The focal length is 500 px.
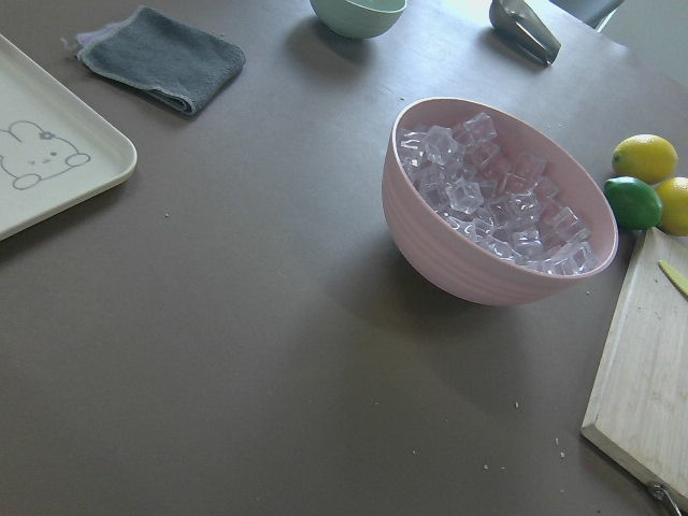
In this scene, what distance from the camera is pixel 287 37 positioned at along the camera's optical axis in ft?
2.003

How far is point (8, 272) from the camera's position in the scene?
1.032 ft

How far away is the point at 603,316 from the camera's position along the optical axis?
486 millimetres

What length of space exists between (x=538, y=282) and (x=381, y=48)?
45.4 centimetres

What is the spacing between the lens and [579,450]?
37.8cm

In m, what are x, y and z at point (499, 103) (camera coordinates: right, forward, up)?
(0.215, 0.694, 0.218)

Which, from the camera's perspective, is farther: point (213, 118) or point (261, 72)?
point (261, 72)

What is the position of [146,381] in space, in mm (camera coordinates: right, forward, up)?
(-120, 302, -73)

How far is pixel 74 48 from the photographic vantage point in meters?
0.464

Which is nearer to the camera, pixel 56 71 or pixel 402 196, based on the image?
pixel 402 196

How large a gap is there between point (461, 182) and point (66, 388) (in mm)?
325

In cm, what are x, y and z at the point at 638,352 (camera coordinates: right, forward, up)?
(26.4, 44.9, -8.2)

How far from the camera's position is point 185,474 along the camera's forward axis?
278 millimetres

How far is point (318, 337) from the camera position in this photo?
36.3cm

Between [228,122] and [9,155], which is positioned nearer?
[9,155]

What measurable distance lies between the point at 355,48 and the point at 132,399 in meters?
0.523

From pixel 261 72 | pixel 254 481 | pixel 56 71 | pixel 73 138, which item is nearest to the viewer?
pixel 254 481

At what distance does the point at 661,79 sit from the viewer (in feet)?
3.339

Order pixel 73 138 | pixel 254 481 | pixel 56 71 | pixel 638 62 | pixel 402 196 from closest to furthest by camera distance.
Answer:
pixel 254 481, pixel 402 196, pixel 73 138, pixel 56 71, pixel 638 62

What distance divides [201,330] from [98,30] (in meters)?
0.337

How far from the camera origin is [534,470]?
0.354 m

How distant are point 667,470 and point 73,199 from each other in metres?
0.479

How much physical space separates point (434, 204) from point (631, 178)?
31.0 centimetres
